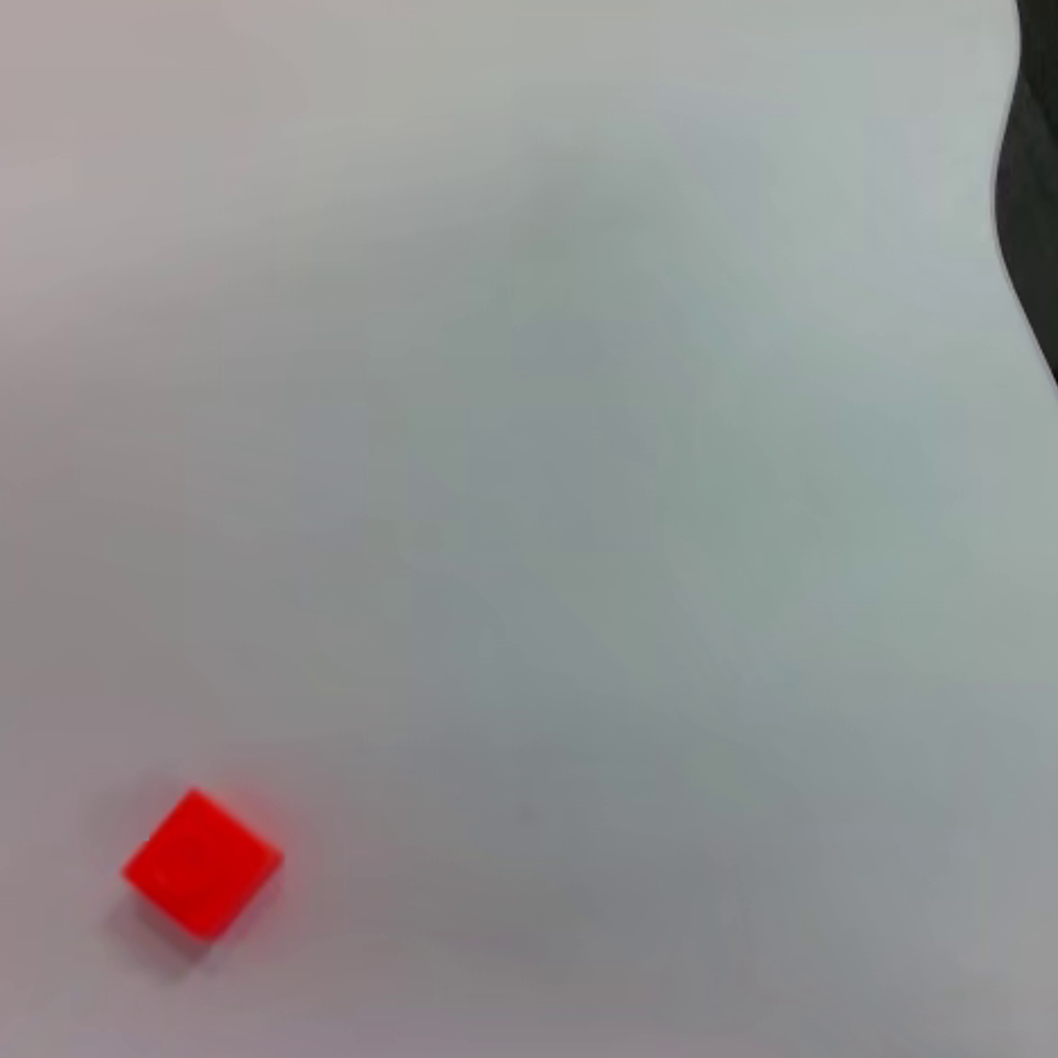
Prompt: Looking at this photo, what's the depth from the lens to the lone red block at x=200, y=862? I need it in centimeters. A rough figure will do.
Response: 20 cm

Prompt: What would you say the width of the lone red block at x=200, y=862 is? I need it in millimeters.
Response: 16 mm

